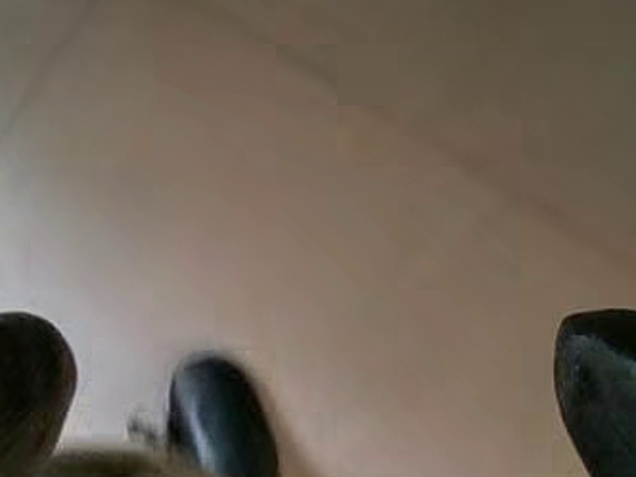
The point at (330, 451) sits 0.619 meters from the camera.
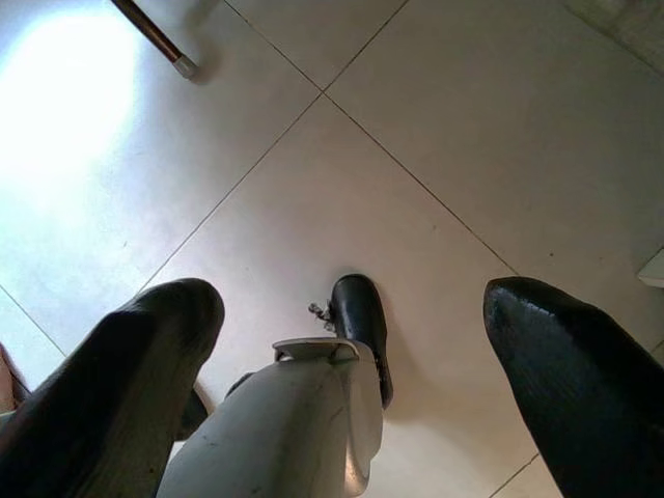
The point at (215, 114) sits 0.635 meters from the camera.
